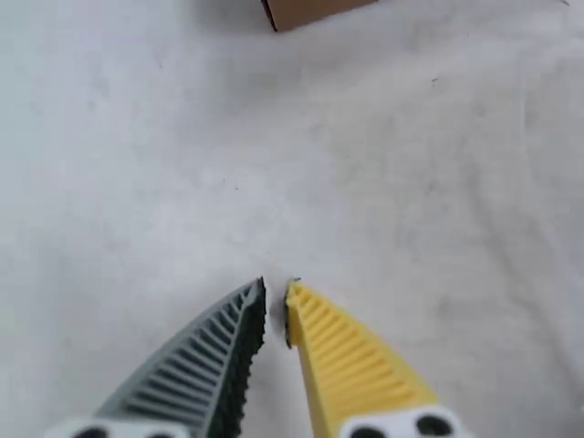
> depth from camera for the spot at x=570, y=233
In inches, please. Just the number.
5.6
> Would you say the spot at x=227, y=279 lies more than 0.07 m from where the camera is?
Yes.
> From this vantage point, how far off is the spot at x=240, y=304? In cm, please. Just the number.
12.0
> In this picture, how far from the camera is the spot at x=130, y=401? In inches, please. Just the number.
3.2
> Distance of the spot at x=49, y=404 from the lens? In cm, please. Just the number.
15.6
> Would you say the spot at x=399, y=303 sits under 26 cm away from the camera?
Yes.
